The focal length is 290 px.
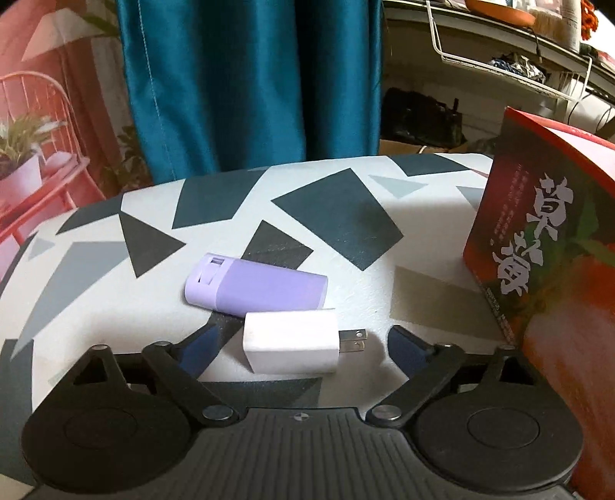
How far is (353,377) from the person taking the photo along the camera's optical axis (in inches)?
5.91

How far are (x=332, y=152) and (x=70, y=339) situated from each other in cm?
38.2

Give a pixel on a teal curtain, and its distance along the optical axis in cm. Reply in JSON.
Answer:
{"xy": [230, 96], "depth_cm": 28.6}

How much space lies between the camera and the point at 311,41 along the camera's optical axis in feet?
0.934

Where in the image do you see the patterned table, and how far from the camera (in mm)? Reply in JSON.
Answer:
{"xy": [345, 215], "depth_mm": 258}

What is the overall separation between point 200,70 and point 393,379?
1.122ft

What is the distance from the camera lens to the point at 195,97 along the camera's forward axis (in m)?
0.280

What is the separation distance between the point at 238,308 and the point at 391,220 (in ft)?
0.517

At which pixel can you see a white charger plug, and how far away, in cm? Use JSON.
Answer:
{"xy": [292, 340], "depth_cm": 13.2}

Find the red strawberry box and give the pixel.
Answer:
(557, 250)

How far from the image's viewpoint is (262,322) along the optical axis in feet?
0.454

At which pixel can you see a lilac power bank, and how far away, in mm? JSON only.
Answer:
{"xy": [255, 286], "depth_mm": 170}

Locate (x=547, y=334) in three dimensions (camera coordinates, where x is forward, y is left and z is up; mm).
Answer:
(112, -134, -40)

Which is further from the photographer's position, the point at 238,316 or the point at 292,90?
the point at 292,90

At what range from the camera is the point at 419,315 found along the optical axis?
178 millimetres

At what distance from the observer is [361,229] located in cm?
24.3

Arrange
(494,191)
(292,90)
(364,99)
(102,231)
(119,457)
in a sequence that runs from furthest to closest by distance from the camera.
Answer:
1. (364,99)
2. (292,90)
3. (102,231)
4. (494,191)
5. (119,457)

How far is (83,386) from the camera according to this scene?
5.8cm

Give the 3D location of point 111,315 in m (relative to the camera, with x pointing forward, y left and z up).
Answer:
(0.185, 0.148, -0.041)

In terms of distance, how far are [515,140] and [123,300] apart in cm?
29.2

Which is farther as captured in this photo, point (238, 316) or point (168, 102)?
point (168, 102)

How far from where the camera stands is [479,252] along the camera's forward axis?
0.182 m
